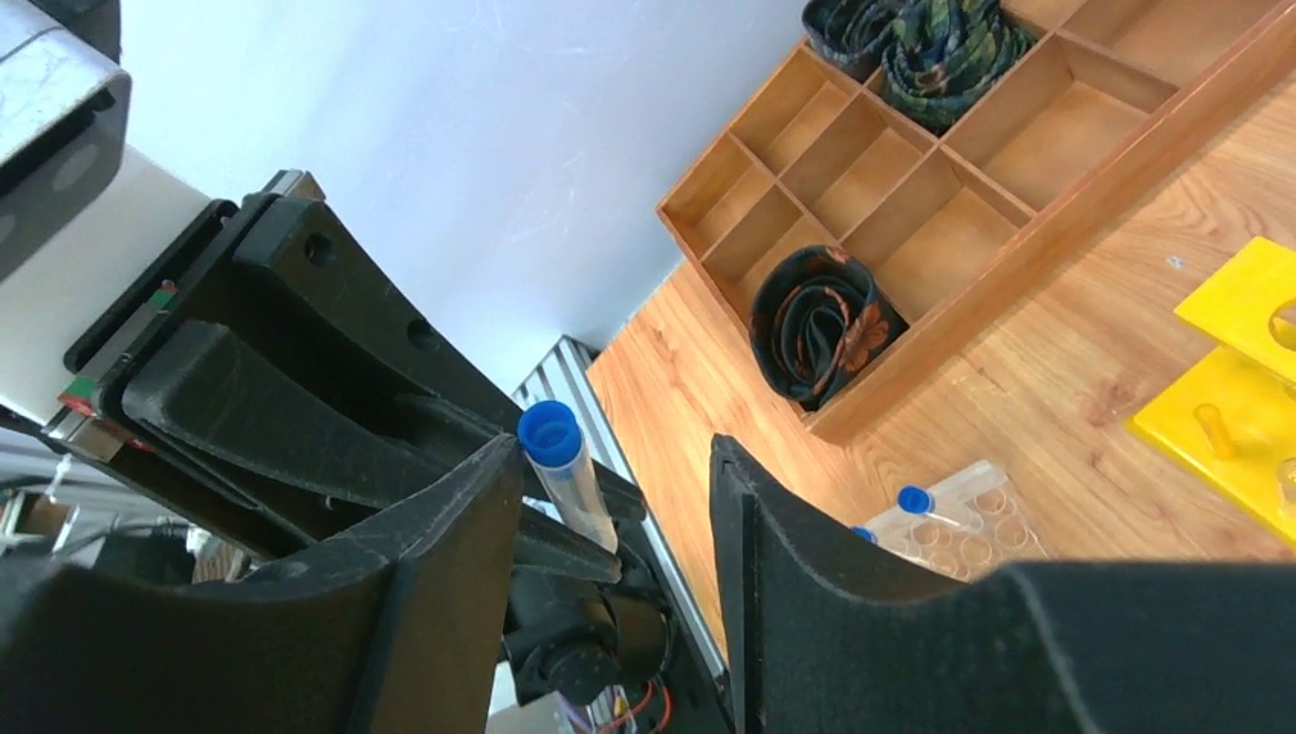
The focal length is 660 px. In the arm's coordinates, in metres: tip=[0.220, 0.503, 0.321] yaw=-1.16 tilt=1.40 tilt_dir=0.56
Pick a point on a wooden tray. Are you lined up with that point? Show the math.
Wooden tray: pixel (948, 201)
Going straight down, the gripper lands at: (615, 449)
Gap right in the image ≈ 0.031 m
Gap up in the image ≈ 0.244 m
Image right, in the arm's axes = (cos(yaw), sin(yaw)) = (cos(-1.16), sin(-1.16)) = (0.399, -0.917)
Image up, in the arm's axes = (-sin(yaw), cos(yaw)) = (0.917, 0.399)
Move = gap right × image right + gap up × image up = 0.031 × (0.399, -0.917) + 0.244 × (0.917, 0.399) = (0.236, 0.069) m
New position = tip + move = (0.220, 0.503) + (0.236, 0.069) = (0.456, 0.572) m
Length of the move = √(0.236² + 0.069²) = 0.246 m
Lined up (within 0.02 m)? 0.246 ≥ 0.02, so no
